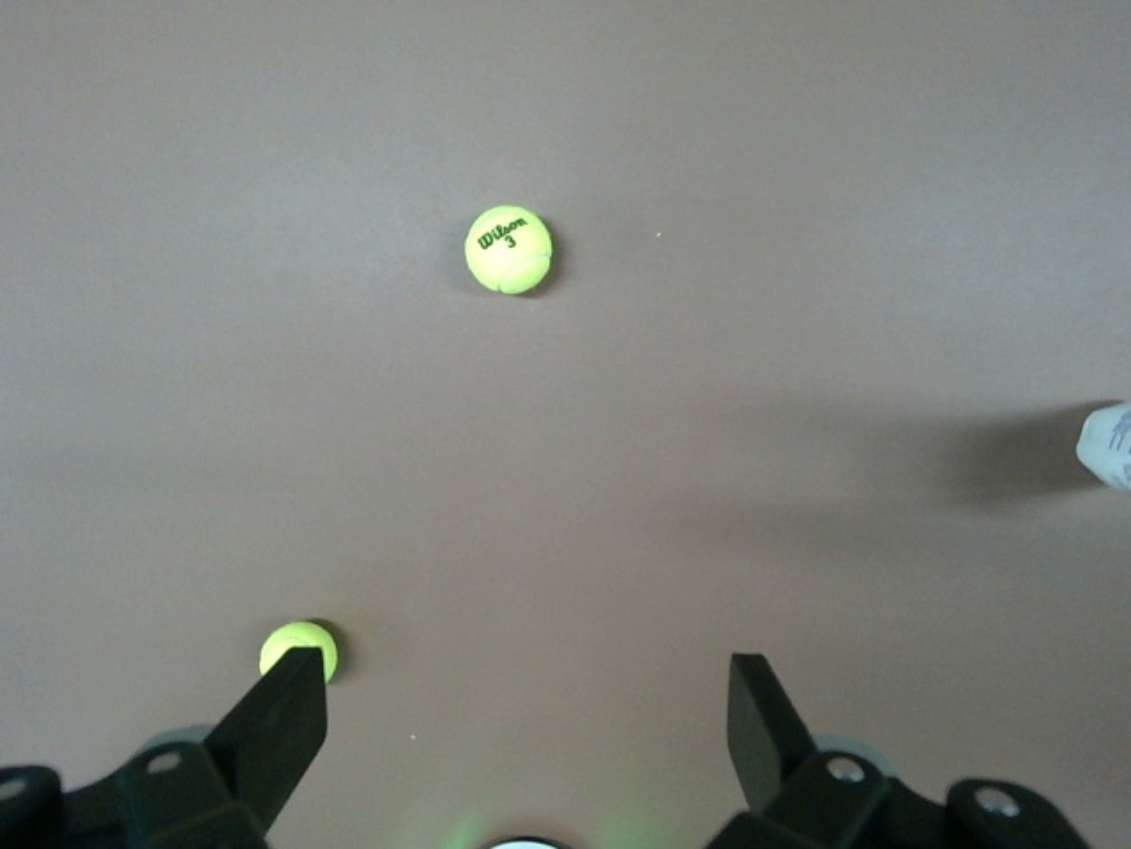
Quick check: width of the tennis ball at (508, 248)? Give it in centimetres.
6.6
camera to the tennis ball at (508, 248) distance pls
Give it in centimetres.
52.6
